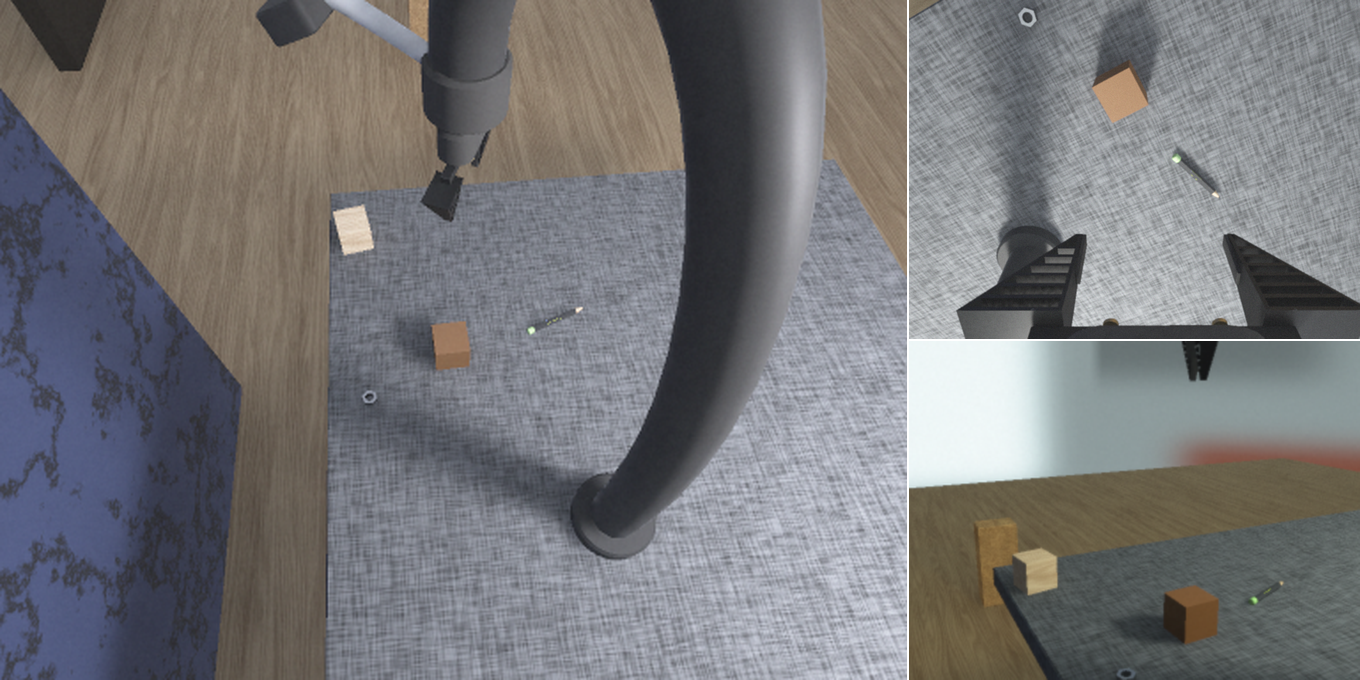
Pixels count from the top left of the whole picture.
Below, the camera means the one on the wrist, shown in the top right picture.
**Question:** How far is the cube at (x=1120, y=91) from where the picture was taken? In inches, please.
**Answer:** 14.3

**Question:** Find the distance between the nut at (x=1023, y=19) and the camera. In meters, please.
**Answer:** 0.366

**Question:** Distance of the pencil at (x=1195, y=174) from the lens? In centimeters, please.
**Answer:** 44.7

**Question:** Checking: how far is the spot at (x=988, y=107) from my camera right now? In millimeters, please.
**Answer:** 414

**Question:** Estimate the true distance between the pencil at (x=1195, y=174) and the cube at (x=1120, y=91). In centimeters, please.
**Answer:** 14.9

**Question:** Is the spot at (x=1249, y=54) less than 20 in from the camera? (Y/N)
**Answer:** Y

